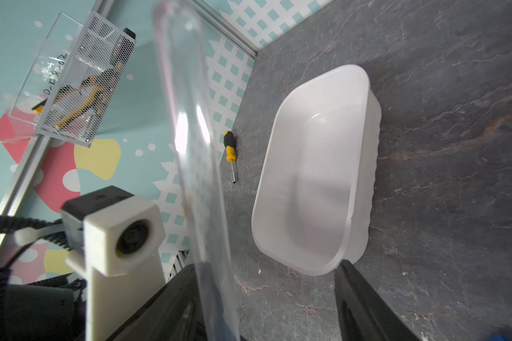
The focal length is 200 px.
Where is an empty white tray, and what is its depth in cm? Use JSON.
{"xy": [359, 145], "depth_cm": 21.2}
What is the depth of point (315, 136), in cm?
35.4
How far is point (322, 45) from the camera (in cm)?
42.9
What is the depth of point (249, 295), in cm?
36.1
